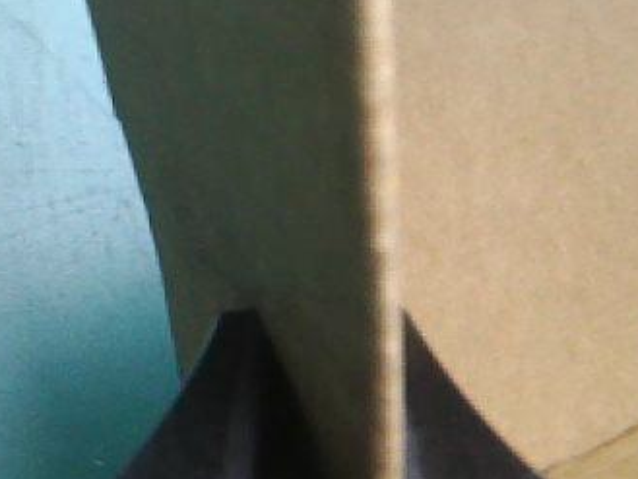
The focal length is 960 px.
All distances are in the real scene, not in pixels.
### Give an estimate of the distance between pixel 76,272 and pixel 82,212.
24 millimeters

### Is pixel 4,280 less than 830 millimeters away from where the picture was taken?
yep

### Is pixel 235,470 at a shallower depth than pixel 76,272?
yep

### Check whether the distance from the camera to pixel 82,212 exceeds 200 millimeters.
yep

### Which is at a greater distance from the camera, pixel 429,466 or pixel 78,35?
pixel 78,35

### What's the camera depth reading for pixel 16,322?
355 millimeters

